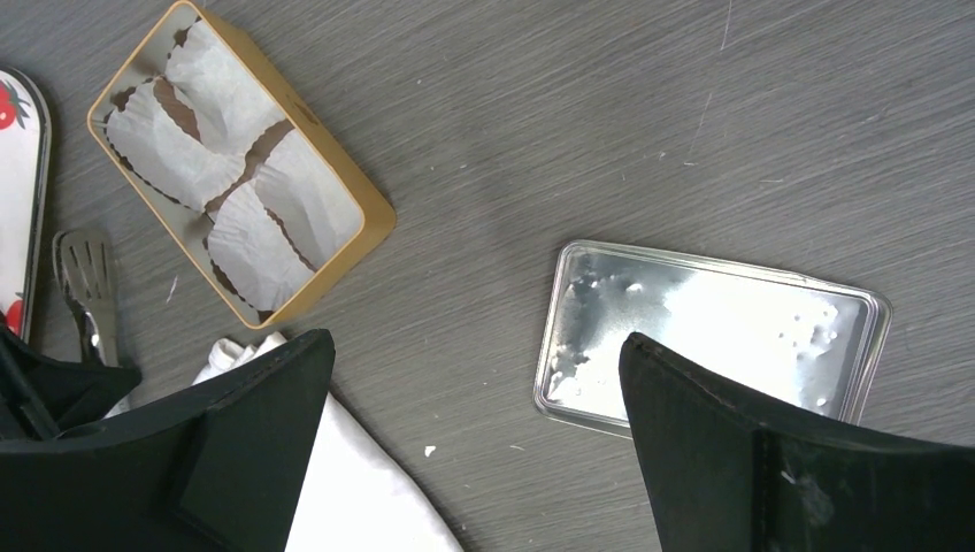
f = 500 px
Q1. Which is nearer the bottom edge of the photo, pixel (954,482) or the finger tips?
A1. Pixel (954,482)

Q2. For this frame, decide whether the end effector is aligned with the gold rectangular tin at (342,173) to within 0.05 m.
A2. No

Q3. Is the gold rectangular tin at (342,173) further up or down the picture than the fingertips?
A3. Up

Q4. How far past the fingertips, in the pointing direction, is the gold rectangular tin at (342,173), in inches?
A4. About 6.6 in

